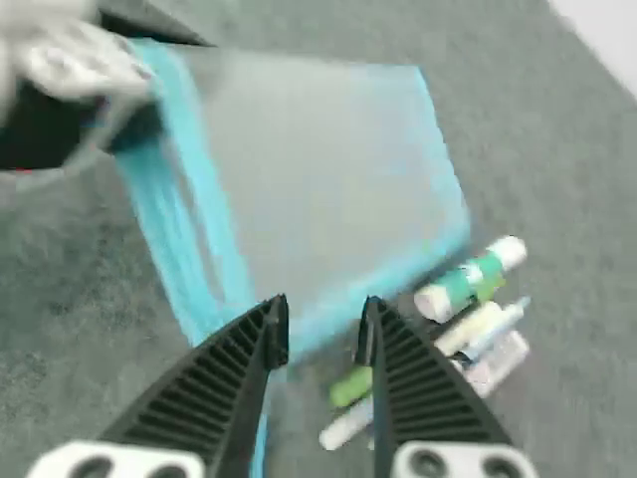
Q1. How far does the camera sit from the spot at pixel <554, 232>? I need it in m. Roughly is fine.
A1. approximately 0.33 metres

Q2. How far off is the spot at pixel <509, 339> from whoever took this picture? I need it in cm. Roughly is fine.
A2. approximately 29 centimetres

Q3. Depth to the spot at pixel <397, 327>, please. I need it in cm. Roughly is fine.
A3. approximately 12 centimetres

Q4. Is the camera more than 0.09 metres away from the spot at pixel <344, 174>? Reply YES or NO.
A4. YES

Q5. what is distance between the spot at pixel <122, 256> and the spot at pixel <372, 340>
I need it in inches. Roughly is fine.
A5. approximately 7 inches

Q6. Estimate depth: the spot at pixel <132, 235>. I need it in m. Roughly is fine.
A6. approximately 0.25 metres

